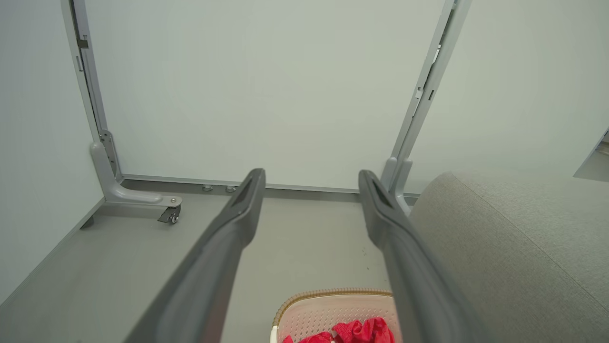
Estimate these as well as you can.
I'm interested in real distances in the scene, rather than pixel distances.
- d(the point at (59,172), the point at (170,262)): 333 millimeters
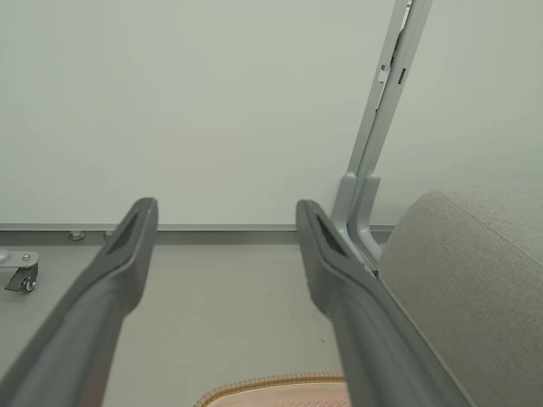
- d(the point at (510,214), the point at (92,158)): 764 millimeters
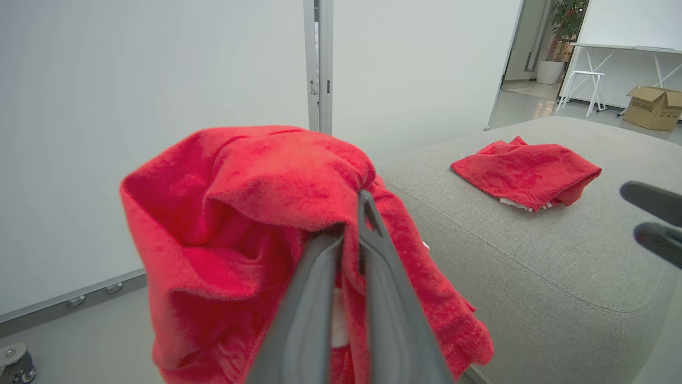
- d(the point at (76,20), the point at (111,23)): 52 millimeters
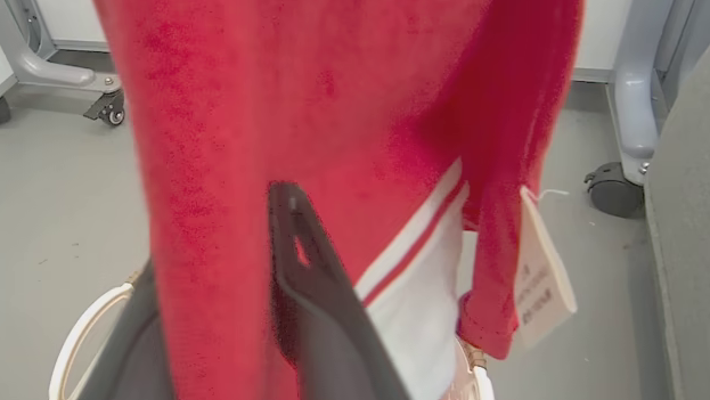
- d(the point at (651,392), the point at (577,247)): 167 millimeters
